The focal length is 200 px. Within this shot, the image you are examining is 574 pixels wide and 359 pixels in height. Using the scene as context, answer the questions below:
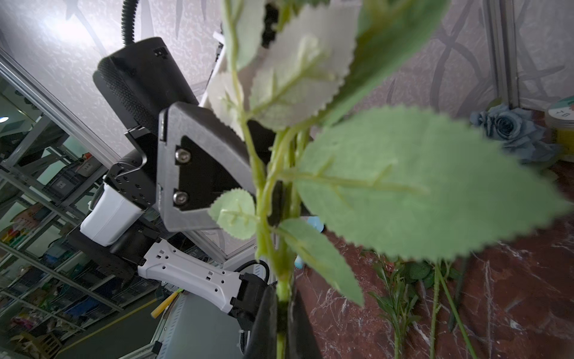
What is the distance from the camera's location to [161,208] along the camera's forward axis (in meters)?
0.121

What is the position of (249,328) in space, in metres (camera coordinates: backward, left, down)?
(-0.416, 0.064, 0.283)

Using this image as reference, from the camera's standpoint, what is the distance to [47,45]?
49.0 centimetres

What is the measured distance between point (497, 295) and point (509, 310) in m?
0.021

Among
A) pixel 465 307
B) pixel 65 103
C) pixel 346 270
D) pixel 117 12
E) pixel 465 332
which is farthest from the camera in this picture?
pixel 65 103

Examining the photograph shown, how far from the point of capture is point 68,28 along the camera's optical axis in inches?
18.68

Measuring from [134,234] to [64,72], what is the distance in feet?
1.553

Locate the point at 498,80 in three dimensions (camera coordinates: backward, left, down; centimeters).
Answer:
(-52.4, -56.8, -24.6)

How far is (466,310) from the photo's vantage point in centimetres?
31.9

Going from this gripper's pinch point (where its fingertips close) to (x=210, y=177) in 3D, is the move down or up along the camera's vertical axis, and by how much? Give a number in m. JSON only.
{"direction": "up", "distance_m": 0.053}

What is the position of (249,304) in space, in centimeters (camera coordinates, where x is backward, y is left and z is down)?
(-41.1, 6.4, 23.4)

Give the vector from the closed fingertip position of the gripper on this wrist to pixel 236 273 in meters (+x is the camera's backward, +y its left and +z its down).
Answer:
(-0.343, 0.096, 0.137)

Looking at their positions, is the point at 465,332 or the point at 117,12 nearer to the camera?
the point at 465,332

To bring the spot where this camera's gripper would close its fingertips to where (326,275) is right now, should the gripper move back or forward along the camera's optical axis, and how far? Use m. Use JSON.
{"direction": "back", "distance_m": 0.028}

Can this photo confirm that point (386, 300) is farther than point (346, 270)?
Yes

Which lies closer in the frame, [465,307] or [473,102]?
[465,307]

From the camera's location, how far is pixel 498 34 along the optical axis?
0.472m

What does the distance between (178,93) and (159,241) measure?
13.35 inches

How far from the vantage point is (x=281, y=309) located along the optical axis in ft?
0.257

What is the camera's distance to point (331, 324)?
1.380 ft

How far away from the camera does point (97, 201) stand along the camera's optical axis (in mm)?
269

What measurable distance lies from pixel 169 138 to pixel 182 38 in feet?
1.696

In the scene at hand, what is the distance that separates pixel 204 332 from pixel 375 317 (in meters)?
0.500

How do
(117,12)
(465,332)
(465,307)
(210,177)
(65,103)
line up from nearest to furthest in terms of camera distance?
(210,177)
(465,332)
(465,307)
(117,12)
(65,103)

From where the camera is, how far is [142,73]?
160mm

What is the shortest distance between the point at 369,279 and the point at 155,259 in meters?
0.441

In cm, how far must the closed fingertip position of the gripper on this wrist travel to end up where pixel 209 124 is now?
8.3
